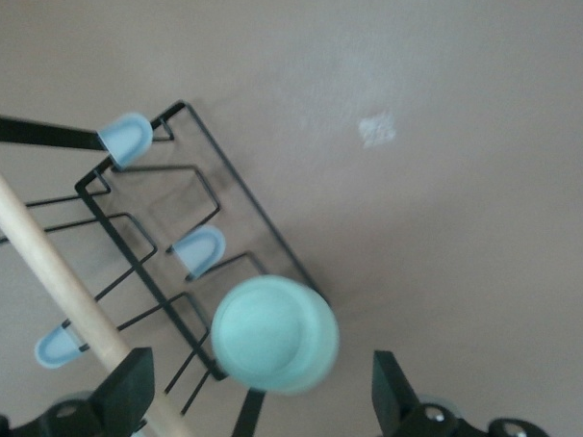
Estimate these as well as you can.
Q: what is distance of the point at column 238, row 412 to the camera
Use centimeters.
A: 36.1
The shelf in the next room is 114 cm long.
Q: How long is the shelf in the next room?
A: 114 cm.
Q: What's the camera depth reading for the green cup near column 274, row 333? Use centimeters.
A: 19.6
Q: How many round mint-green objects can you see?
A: Just one.
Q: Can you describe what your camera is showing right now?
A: You are looking down at a plain greyish-beige surface with a black wire rack that has pale blue tips. A round mint-green cup or bowl sits at one end of the rack, and a light wooden rod crosses the lower left. The dark fingers of your gripper show along the bottom edge.
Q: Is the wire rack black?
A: Yes, it is.
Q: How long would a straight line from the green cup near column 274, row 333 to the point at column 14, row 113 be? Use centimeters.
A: 33.3
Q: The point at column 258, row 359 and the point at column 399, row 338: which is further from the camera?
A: point at column 399, row 338
